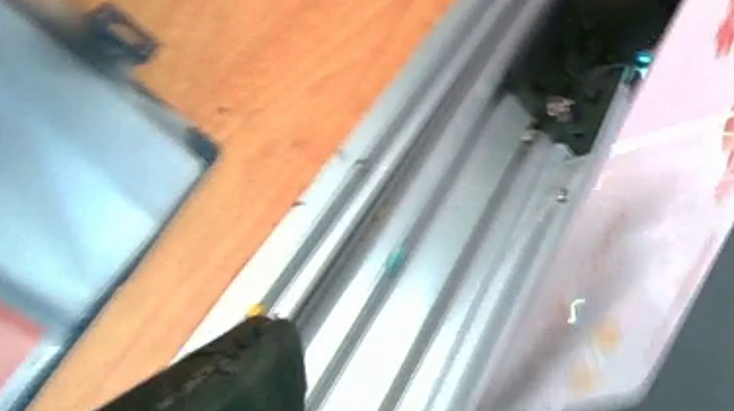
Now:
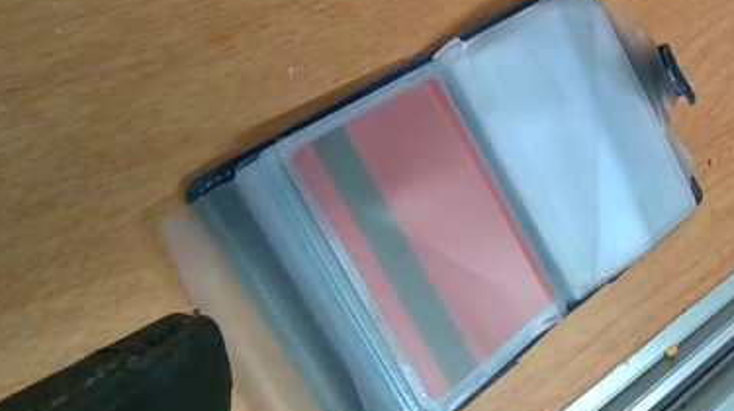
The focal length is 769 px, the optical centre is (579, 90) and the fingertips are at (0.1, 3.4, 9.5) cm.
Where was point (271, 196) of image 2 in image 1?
out of view
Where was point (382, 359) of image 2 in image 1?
out of view
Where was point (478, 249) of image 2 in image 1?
out of view
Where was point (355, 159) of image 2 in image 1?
out of view
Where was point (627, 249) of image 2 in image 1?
[128, 244]
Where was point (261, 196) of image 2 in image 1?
out of view
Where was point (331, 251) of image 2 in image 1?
out of view
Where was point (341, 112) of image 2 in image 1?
out of view
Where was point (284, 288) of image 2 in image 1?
out of view
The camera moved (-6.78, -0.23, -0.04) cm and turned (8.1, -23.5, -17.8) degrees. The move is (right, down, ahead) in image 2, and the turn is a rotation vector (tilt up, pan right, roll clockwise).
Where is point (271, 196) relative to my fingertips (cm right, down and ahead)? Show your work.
In image 1: out of view, so can't triangulate
Estimated depth: about 21.3 cm
Right of the camera = (x - centre x) * depth / focal length = (271 - 579) * 21.3 / 769 = -8.5 cm
Down from the camera = (y - centre y) * depth / focal length = (196 - 90) * 21.3 / 769 = 2.9 cm
From the fingertips = (right, down, depth) - fingertips = (-8.5, 2.9, 21.3) - (0.1, 3.4, 9.5) = (-8.6, -0.5, 11.8) cm
Would closing now pinch that exact spot? no
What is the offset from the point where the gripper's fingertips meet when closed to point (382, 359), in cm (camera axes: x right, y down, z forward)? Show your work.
In image 1: out of view, so can't triangulate
Estimated depth: about 22.0 cm
Right of the camera = (x - centre x) * depth / focal length = (382 - 579) * 22.0 / 769 = -5.6 cm
Down from the camera = (y - centre y) * depth / focal length = (359 - 90) * 22.0 / 769 = 7.7 cm
From the fingertips = (right, down, depth) - fingertips = (-5.6, 7.7, 22.0) - (0.1, 3.4, 9.5) = (-5.7, 4.3, 12.5) cm
Would closing now pinch that exact spot? no
